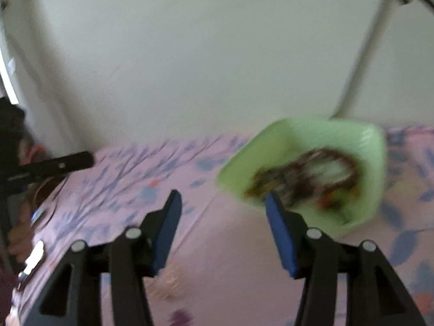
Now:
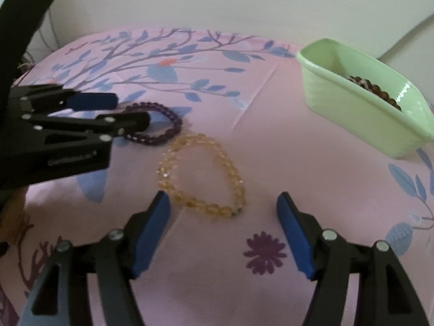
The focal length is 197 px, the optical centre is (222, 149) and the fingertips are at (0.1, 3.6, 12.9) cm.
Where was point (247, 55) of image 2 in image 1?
[213, 161]
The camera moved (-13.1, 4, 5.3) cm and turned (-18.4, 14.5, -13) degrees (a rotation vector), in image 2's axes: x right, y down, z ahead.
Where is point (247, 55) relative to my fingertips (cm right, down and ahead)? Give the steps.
Match in image 1: (213, 161)
Lens distortion: noticeable, but triangulation still works here
With the camera's turn undone = (213, 161) rotated by (18.4, -14.5, 13) degrees = (165, 87)
Disparity in x = 165 - 247 = -82 px
Pixels from centre = 165 - 222 = -57 px
Depth = (focal length · move right - pixels from centre · move ahead) / disparity = (197 · (-13.1) - (-57) · 5.3) / (-82) = (-2580.7 - (-302.1)) / (-82) = -2278.6 / (-82) = 27.8 cm
Right of the camera ≈ 3.9 cm
Down from the camera ≈ -14.6 cm
Offset = (right, down, depth) - fingertips = (3.9, -14.6, 27.8) - (0.1, 3.6, 12.9) = (3.8, -18.2, 14.9) cm
Is that point where the fingertips would close? no
